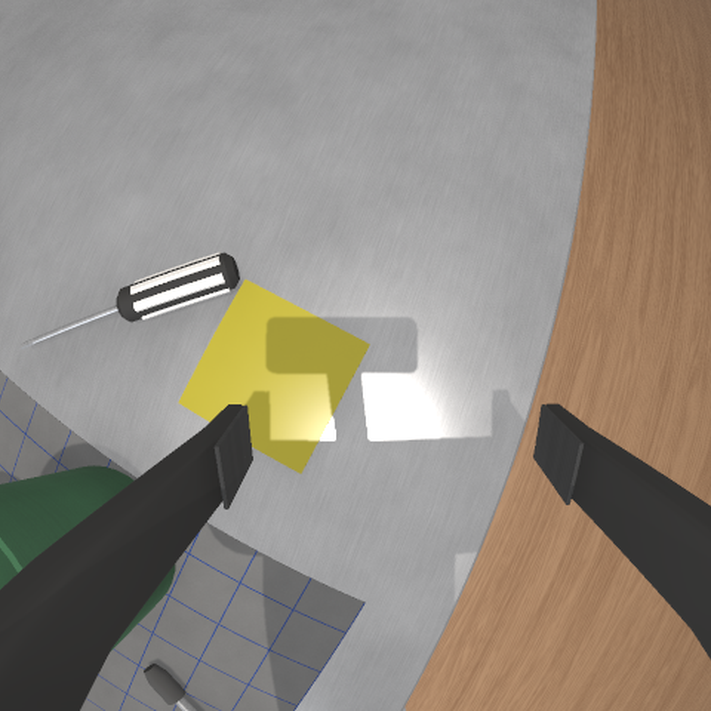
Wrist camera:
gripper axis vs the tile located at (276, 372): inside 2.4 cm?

No.

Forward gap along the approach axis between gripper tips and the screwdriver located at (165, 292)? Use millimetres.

45

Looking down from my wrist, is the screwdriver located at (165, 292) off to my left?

Yes.

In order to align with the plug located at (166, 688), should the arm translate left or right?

left

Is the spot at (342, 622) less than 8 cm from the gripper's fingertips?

No.

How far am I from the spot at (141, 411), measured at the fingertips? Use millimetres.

124

